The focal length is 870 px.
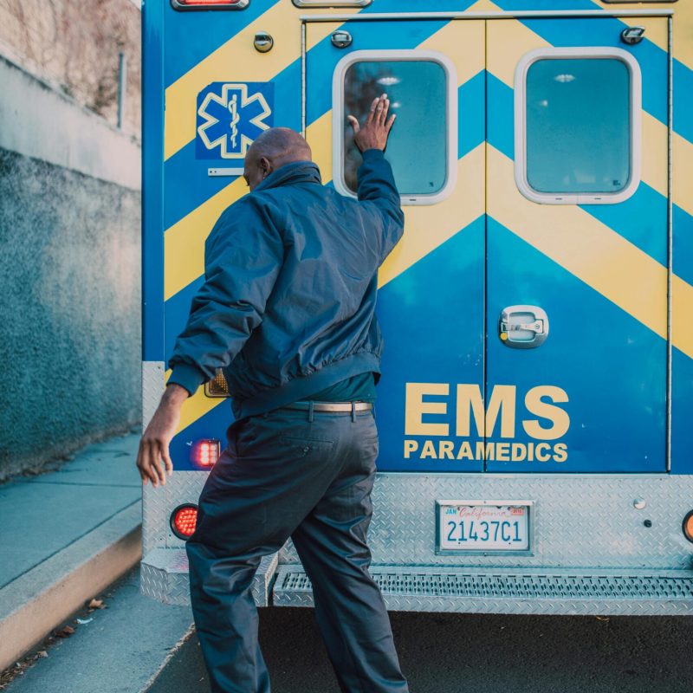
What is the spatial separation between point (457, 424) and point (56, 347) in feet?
14.6

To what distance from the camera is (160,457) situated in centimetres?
262

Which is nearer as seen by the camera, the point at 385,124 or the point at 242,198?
the point at 242,198

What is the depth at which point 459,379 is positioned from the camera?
3.44m

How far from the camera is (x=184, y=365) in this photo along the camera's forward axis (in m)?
2.60

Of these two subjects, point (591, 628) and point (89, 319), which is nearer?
point (591, 628)

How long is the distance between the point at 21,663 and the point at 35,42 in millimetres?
4787

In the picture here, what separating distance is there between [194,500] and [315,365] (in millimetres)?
1013

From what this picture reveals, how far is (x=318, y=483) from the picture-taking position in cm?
284

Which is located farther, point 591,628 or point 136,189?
point 136,189

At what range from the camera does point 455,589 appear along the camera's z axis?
328cm

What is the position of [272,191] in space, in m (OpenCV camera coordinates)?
(-0.24, -0.51, 2.88)

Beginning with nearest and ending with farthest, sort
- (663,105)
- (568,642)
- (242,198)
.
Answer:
1. (242,198)
2. (663,105)
3. (568,642)

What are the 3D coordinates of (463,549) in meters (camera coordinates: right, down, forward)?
(0.46, 0.80, 3.43)

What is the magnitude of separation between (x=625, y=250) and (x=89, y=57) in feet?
19.5

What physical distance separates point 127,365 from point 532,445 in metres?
5.76

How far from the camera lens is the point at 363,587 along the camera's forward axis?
2.95m

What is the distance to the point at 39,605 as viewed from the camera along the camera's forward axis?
3990 millimetres

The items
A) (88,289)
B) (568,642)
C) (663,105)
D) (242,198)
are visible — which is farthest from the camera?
(88,289)

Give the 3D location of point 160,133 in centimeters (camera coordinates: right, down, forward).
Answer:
(-74, -85, 348)

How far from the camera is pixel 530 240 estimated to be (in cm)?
342

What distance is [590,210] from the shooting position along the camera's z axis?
3412mm

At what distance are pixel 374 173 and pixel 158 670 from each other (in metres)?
2.28
